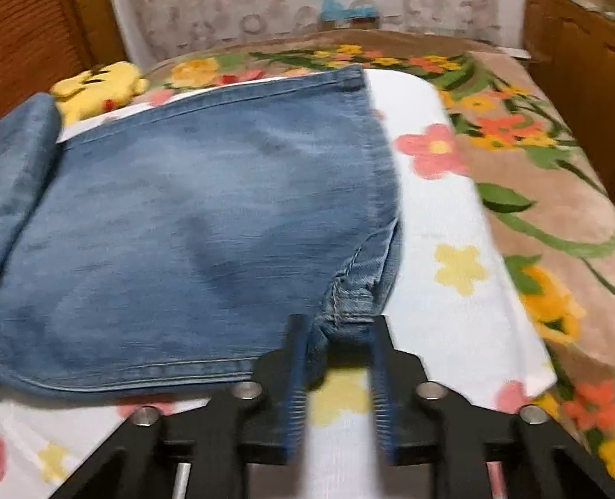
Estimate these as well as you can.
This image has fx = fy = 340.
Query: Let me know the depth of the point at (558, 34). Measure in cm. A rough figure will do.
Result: I'd estimate 100 centimetres.
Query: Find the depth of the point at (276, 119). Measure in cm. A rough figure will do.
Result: 23 centimetres, roughly.
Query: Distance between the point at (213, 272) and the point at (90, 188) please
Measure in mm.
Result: I'd say 142 millimetres.
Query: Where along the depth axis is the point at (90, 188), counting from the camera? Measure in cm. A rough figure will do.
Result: The point at (90, 188) sits about 21 centimetres away.
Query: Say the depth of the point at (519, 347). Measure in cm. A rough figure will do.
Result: Depth: 12 centimetres.
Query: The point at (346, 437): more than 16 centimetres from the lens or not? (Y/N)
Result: N
